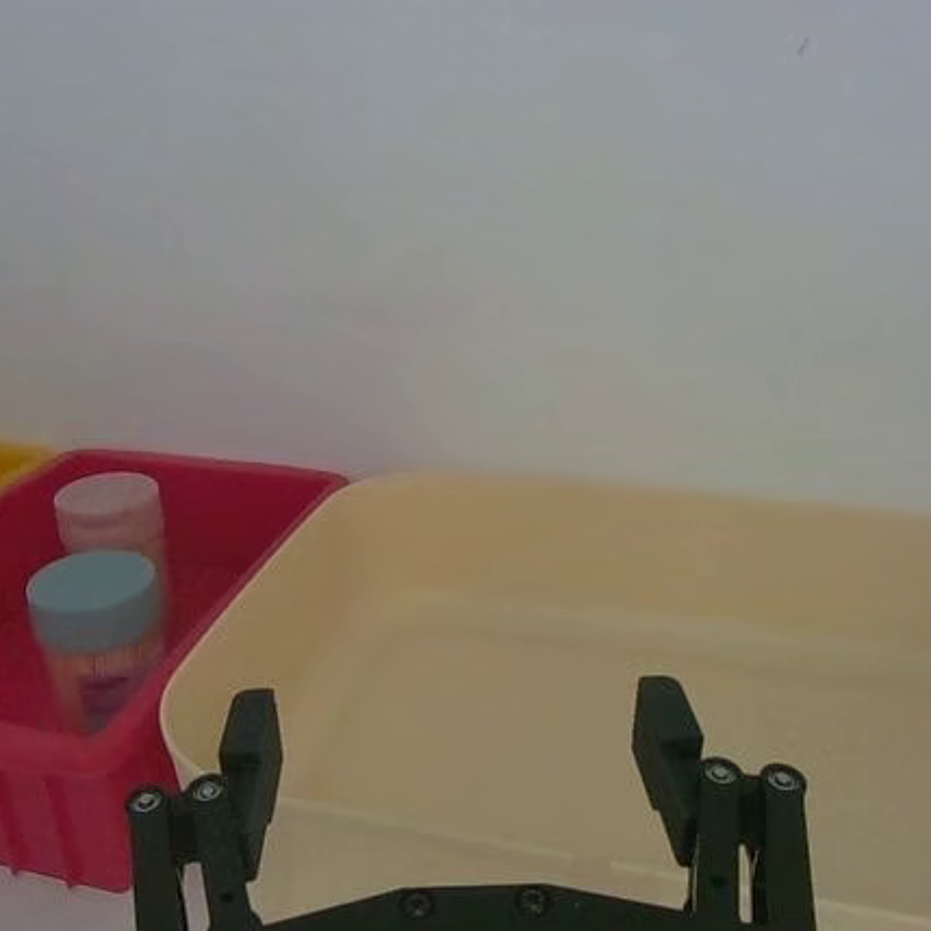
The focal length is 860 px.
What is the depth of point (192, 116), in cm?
42.1
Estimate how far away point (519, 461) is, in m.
0.46
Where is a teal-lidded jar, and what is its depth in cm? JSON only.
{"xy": [98, 597], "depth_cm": 32.7}
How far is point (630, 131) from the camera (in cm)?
37.5
